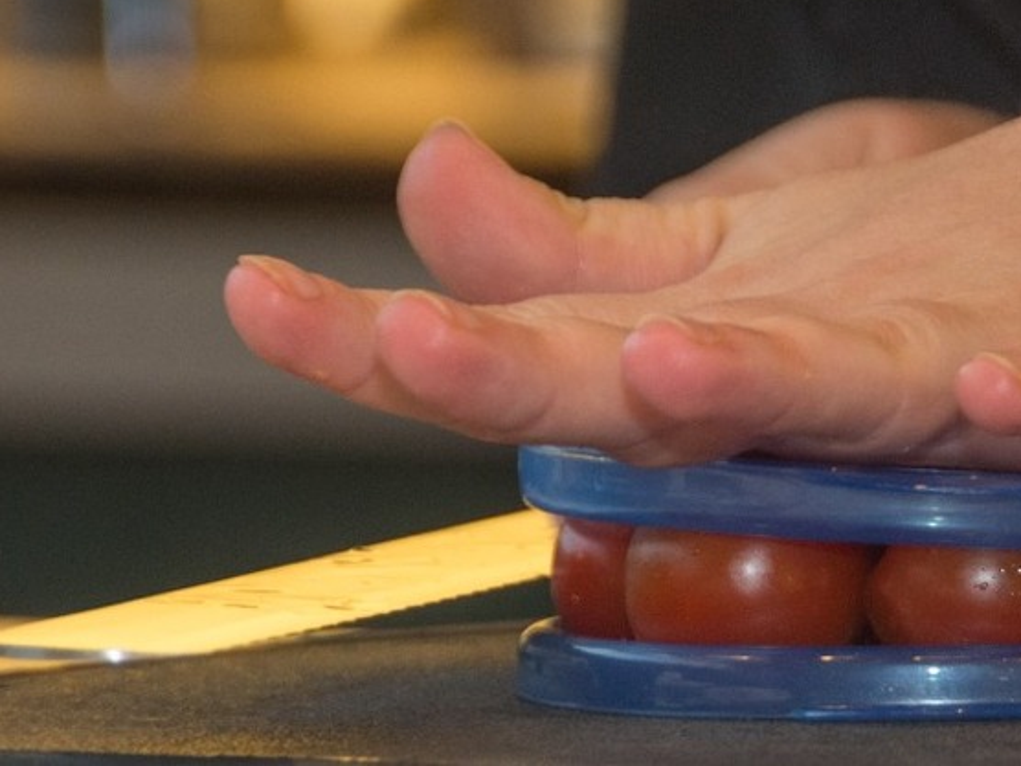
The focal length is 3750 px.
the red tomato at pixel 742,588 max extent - 3.2 centimeters
